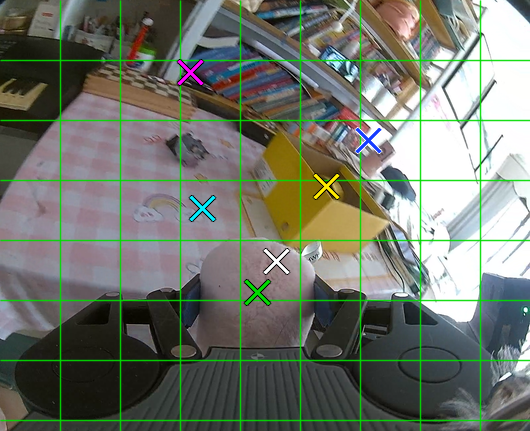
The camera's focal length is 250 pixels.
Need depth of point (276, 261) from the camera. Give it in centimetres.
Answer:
approximately 11.8 cm
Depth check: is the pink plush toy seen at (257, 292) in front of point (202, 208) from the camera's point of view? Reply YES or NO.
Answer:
YES
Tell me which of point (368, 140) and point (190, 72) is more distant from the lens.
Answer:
point (368, 140)
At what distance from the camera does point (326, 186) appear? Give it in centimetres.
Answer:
approximately 57.8 cm
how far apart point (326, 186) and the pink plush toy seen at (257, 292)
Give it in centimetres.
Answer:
approximately 51.0 cm
